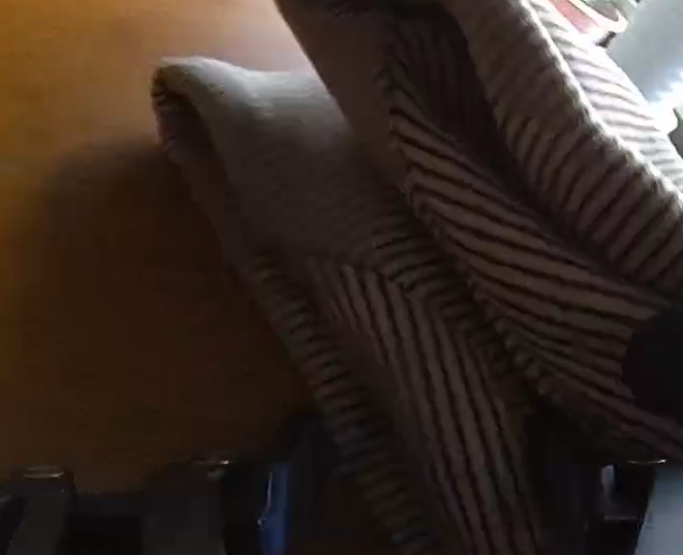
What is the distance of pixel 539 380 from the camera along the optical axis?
13.6cm

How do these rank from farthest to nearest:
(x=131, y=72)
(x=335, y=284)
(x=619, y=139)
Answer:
1. (x=131, y=72)
2. (x=335, y=284)
3. (x=619, y=139)

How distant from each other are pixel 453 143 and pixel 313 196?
0.039 m

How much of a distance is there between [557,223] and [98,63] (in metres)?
0.165

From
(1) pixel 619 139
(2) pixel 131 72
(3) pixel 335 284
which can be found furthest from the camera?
(2) pixel 131 72

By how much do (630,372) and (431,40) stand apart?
0.072m

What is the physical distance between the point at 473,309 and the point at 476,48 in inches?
1.90

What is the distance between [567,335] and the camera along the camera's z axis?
0.130 meters

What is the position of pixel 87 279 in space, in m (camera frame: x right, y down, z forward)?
(-0.062, 0.001, 0.182)

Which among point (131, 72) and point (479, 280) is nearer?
point (479, 280)

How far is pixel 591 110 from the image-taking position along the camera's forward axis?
12.4 centimetres

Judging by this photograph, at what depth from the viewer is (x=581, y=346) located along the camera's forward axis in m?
0.129

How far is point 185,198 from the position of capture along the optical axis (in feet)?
0.705

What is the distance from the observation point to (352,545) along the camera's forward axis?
0.159 metres

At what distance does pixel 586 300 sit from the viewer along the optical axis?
0.422 feet

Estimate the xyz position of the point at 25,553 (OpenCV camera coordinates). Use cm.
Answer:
(-3.6, 3.1, 7.8)

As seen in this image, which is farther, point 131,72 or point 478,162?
point 131,72

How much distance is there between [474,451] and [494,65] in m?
0.069

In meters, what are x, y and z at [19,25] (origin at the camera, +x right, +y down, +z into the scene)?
(-0.106, -0.079, 0.224)

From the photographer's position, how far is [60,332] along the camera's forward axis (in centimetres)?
16.9

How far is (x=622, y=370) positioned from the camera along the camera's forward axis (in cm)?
12.6

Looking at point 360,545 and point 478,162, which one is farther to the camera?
point 360,545

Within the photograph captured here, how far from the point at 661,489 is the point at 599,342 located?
0.137 ft
